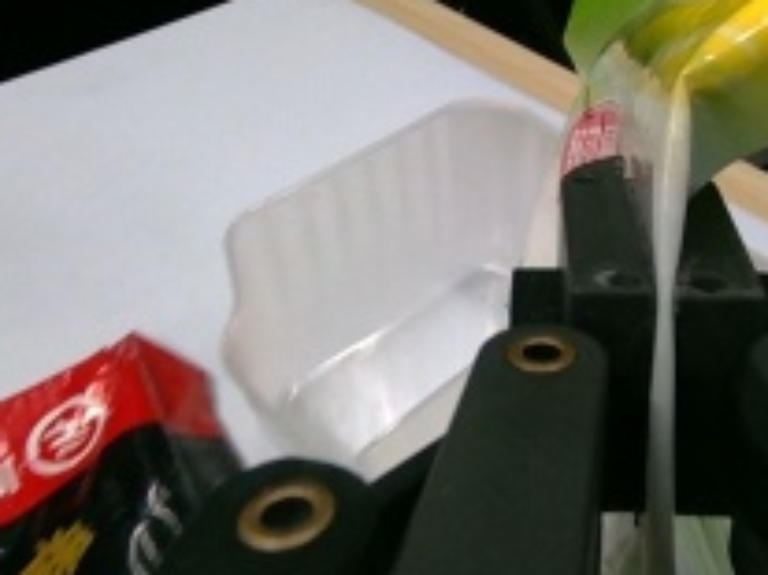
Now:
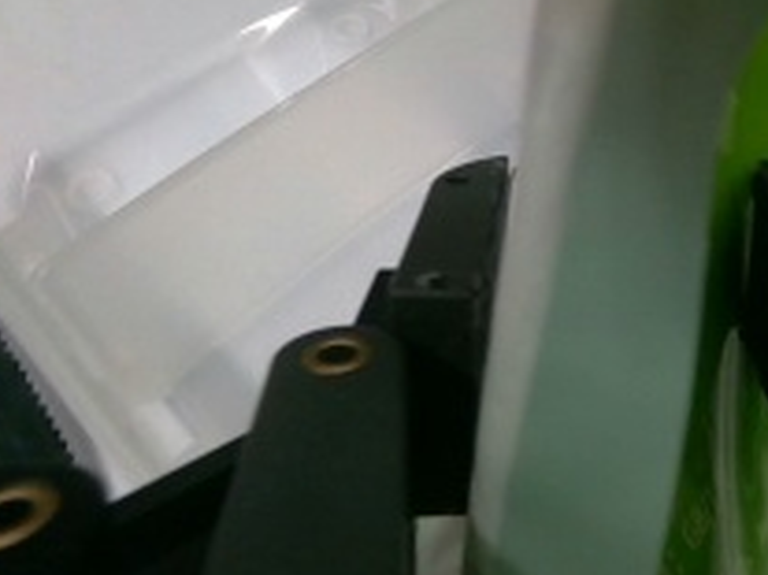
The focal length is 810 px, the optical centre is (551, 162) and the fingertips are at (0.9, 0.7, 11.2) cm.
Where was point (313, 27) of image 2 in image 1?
[459, 299]
